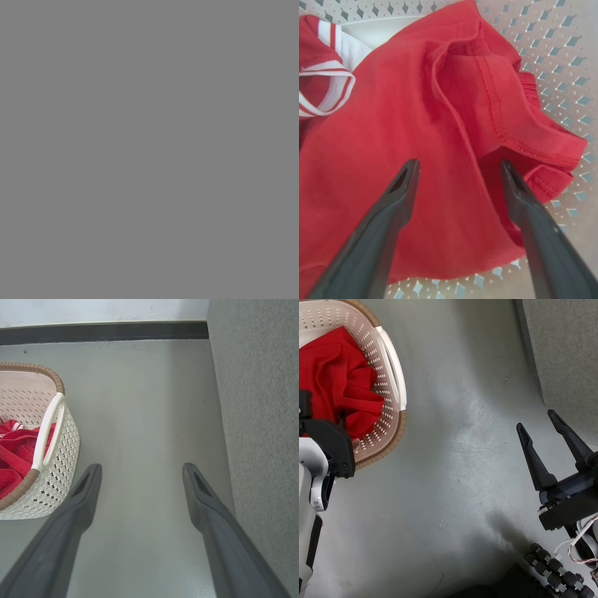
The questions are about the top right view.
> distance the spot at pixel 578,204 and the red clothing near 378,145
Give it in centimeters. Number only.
13.5
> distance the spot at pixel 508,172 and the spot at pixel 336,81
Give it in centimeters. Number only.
13.8
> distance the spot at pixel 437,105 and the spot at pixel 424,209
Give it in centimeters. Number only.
6.1
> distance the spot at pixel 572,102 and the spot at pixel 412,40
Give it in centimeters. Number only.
11.6
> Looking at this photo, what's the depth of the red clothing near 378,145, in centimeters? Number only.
12.5
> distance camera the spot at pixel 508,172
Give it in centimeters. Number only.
9.6
